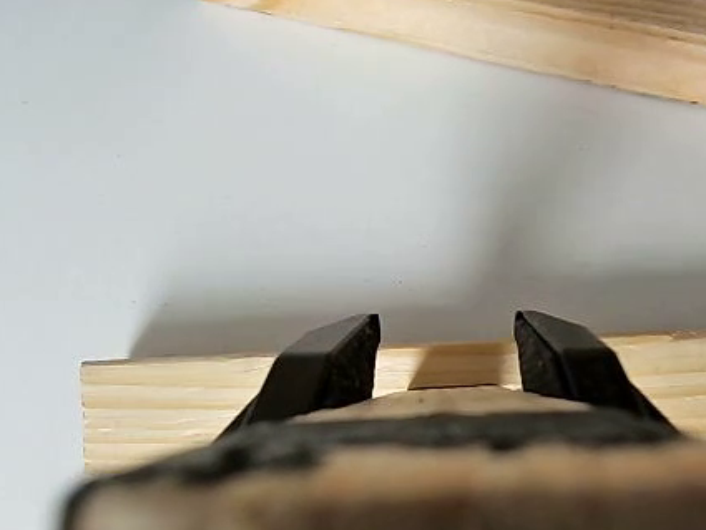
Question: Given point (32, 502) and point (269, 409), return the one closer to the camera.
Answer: point (269, 409)

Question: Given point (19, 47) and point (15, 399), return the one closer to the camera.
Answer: point (15, 399)

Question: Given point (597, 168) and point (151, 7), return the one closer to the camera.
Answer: point (597, 168)

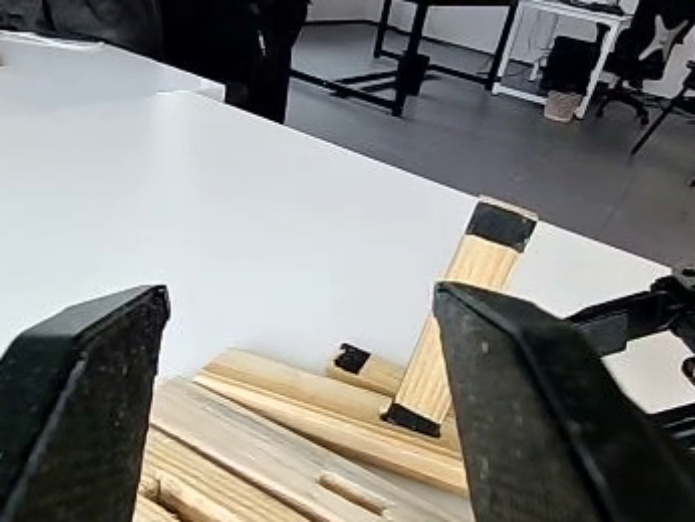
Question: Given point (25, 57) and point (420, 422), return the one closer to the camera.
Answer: point (420, 422)

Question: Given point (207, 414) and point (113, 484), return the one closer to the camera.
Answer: point (113, 484)

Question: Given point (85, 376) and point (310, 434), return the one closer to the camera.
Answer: point (85, 376)

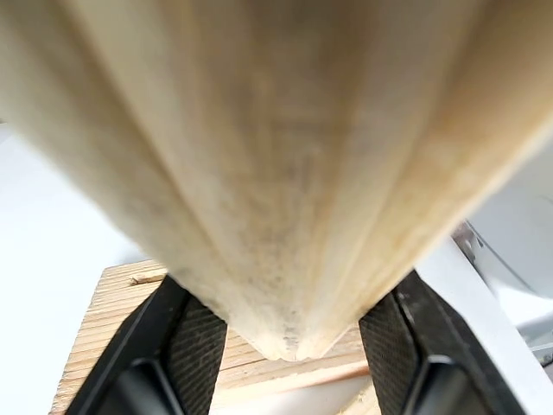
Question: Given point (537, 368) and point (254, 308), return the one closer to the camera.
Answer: point (254, 308)

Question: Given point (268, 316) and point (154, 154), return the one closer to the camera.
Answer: point (154, 154)

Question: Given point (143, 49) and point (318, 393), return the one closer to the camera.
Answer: point (143, 49)

